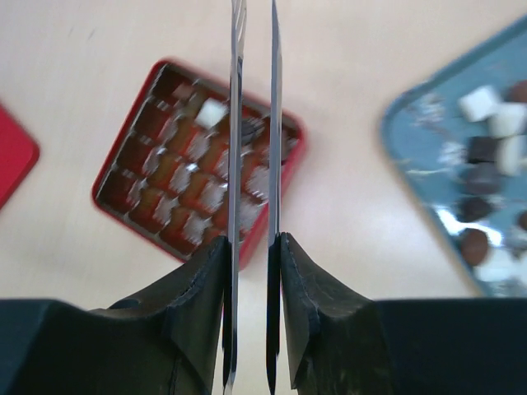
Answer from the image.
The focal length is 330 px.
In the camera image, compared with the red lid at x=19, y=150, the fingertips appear lower.
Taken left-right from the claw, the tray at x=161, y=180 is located 11.1 cm left.
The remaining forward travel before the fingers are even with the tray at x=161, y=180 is 17.4 cm.
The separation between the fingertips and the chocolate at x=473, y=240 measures 25.5 cm.
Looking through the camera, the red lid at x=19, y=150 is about 42.9 cm away.
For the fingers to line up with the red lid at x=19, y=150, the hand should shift 32.2 cm left.
